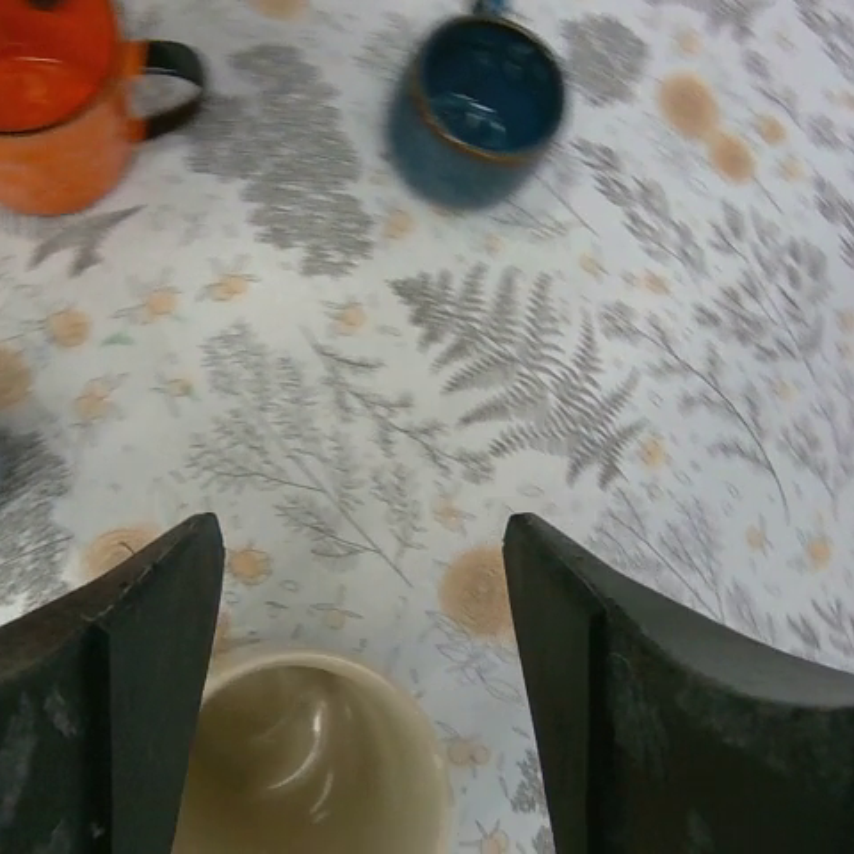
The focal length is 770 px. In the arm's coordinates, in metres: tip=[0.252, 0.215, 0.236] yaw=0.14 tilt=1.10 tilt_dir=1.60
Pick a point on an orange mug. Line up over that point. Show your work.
Orange mug: at (16, 70)
Where the gripper would land: (269, 571)
Offset right in the picture ≈ -0.124 m
Offset up in the picture ≈ 0.225 m
Picture right, in the arm's axes = (cos(yaw), sin(yaw)) = (cos(0.14), sin(0.14)) = (0.990, 0.140)
Picture up, in the arm's axes = (-sin(yaw), cos(yaw)) = (-0.140, 0.990)
Move = offset right × picture right + offset up × picture up = -0.124 × (0.990, 0.140) + 0.225 × (-0.140, 0.990) = (-0.154, 0.205) m
Goal = tip + move = (0.252, 0.215) + (-0.154, 0.205) = (0.098, 0.420) m
Distance to move = √((-0.154)² + 0.205²) = 0.256 m
Lined up before the move (within 0.02 m)? 0.256 ≥ 0.02, so no
